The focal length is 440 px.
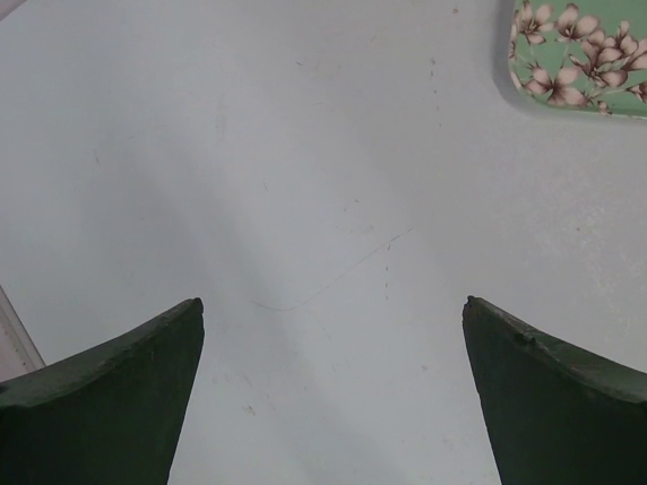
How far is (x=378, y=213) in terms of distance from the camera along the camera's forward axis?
398 millimetres

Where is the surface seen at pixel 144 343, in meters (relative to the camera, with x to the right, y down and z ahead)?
(-0.042, 0.024, 0.105)

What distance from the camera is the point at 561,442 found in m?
0.08

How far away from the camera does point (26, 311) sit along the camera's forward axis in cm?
46.2

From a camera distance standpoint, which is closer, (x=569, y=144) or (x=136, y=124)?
(x=569, y=144)

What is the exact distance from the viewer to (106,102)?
17.33 inches

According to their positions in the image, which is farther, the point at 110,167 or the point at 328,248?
the point at 110,167

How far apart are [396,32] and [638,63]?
20.2 cm

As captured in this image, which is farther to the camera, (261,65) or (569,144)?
(261,65)

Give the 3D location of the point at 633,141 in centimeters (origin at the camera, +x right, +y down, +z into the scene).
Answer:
(26.1, -8.5, 36.1)

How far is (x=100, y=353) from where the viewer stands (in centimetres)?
9.8

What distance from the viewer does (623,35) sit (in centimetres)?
35.8

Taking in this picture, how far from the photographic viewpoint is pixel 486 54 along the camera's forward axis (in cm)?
37.9

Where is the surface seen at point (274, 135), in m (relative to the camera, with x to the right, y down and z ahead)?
(-0.045, -0.099, 0.413)

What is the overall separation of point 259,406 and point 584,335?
30.2 centimetres

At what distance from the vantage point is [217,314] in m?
0.43

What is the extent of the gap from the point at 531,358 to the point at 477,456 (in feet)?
1.16

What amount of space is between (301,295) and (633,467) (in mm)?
357

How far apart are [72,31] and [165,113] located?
127 millimetres

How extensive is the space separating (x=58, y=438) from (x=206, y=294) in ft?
1.19

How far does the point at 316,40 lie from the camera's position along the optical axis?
404mm
